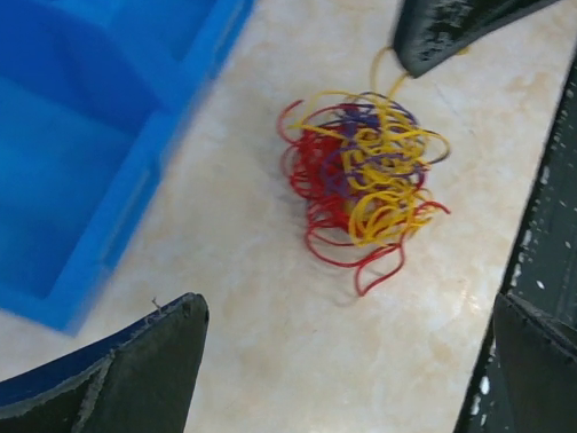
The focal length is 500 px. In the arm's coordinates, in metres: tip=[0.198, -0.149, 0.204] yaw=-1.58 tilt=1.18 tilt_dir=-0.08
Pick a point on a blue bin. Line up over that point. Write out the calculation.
Blue bin: at (34, 72)
Going straight down, the gripper lands at: (298, 357)
Error right in the image ≈ -0.176 m
Error up in the image ≈ 0.168 m
Image right, in the arm's axes = (cos(yaw), sin(yaw)) = (cos(-1.58), sin(-1.58)) = (-0.009, -1.000)
Image up, in the arm's axes = (-sin(yaw), cos(yaw)) = (1.000, -0.009)
Move = error right × image right + error up × image up = -0.176 × (-0.009, -1.000) + 0.168 × (1.000, -0.009) = (0.170, 0.174) m
Target = tip + move = (0.198, -0.149) + (0.170, 0.174) = (0.368, 0.025) m
Distance to move = √(0.170² + 0.174²) = 0.243 m
Lined up already (within 0.02 m)? 0.243 ≥ 0.02, so no
